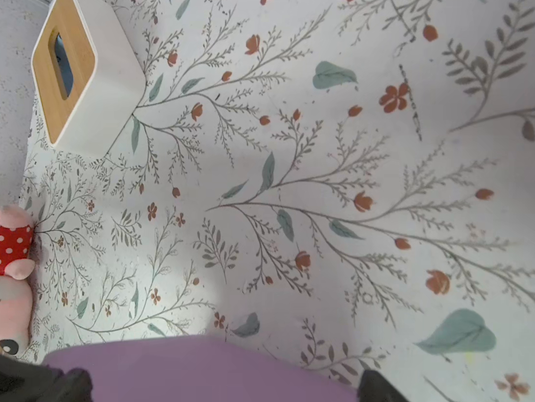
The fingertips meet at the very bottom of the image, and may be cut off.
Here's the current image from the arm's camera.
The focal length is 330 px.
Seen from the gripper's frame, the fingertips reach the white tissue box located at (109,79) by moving 5 inches to the left, 2 inches up and 11 inches forward.
